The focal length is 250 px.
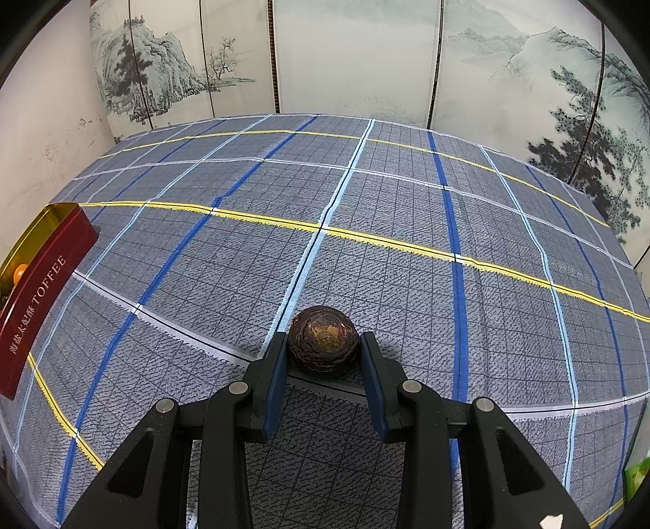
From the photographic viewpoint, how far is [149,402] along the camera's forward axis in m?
0.101

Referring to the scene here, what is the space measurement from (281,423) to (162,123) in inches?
61.44

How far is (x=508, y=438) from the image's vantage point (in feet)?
0.150

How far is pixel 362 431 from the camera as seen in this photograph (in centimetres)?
9.9

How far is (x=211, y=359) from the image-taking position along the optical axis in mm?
121

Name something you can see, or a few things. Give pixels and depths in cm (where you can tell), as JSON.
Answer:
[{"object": "green packet", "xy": [636, 476]}, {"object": "dark brown wrinkled fruit", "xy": [324, 340], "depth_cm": 10.8}, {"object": "painted folding screen", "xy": [358, 61]}, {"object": "blue-grey checked tablecloth", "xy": [366, 204], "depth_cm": 20.8}]

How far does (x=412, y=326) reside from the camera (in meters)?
0.133

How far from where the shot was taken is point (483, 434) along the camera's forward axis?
49mm

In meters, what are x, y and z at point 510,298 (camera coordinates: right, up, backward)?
(0.135, -0.016, -0.142)

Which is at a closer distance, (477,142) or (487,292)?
(487,292)

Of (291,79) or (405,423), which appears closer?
(405,423)

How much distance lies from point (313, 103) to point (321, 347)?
80.5 centimetres

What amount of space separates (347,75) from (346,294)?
73.6cm

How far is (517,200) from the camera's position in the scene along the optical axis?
23.0cm

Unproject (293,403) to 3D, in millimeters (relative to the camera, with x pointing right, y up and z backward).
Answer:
(-14, -61, -108)

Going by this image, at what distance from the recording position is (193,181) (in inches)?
9.82

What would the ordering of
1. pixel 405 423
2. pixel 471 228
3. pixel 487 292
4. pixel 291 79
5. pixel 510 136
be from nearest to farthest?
pixel 405 423 → pixel 487 292 → pixel 471 228 → pixel 510 136 → pixel 291 79

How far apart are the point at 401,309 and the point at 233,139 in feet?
1.171
